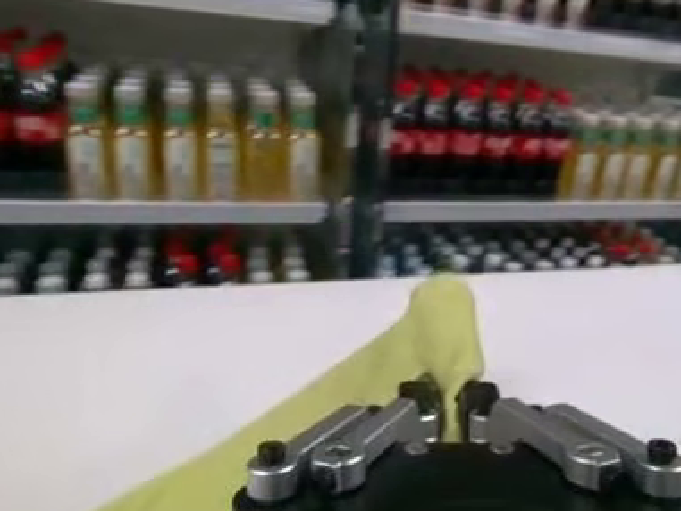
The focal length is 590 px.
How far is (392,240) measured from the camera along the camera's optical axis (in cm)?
140.8

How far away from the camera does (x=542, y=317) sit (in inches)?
23.19

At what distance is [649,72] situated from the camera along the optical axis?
1.570 metres

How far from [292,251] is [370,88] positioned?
0.451 metres

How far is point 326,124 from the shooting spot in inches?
43.78

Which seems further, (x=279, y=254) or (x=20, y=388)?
(x=279, y=254)

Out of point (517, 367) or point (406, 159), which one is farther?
point (406, 159)

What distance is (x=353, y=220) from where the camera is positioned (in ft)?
3.481

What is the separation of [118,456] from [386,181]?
0.855 metres

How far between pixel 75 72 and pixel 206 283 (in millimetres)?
442

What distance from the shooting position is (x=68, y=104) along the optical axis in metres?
1.009

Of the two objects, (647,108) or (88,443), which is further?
(647,108)

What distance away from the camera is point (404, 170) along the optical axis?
3.854ft

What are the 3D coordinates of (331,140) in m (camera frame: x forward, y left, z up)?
(1.083, 0.013, 0.210)

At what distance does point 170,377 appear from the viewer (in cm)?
46.2

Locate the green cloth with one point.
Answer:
(378, 377)

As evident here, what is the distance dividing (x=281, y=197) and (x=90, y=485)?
31.91 inches

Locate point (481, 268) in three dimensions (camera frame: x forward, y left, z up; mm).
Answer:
(1293, -317, -30)
